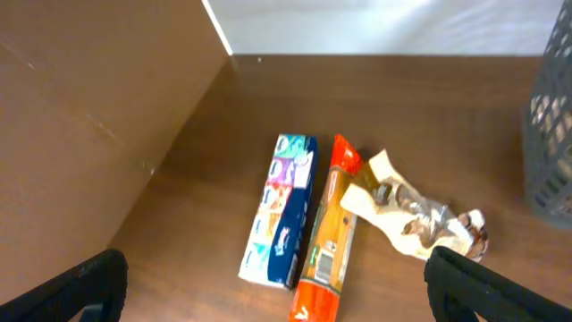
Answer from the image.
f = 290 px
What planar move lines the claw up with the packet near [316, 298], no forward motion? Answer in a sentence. Depth aside, aligning with the packet near [316, 298] needs a move of 0.040 meters to the right and 0.257 meters down.
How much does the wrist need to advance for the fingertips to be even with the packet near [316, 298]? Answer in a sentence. In the pointing direction, the distance still to close between the jaws and the packet near [316, 298] is 0.192 meters.
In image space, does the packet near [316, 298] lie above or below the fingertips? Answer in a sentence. The packet near [316, 298] appears below the fingertips in the photo.
